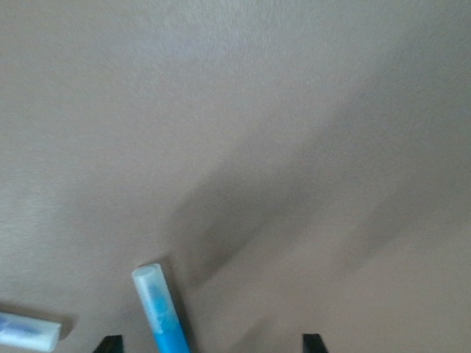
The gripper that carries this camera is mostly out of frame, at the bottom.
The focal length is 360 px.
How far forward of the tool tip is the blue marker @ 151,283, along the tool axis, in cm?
2.6 cm

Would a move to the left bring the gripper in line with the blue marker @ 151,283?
Yes

